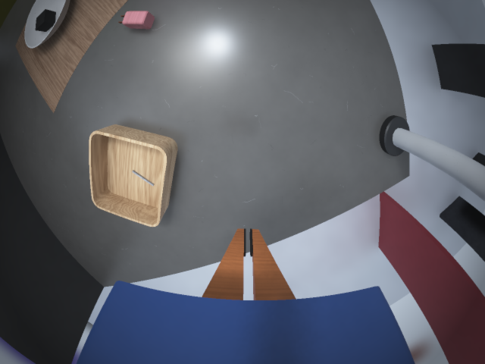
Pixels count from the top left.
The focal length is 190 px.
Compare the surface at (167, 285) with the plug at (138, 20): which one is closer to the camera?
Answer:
Looking at the surface at (167, 285) and the plug at (138, 20), the camera sits closer to the plug at (138, 20).
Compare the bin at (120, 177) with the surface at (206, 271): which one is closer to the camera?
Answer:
Looking at the bin at (120, 177) and the surface at (206, 271), the camera sits closer to the bin at (120, 177).
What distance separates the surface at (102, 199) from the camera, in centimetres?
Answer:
Looking through the camera, the surface at (102, 199) is about 32.5 cm away.
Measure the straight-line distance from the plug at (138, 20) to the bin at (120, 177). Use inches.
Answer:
Straight-line distance, the plug at (138, 20) to the bin at (120, 177): 12.1 in.
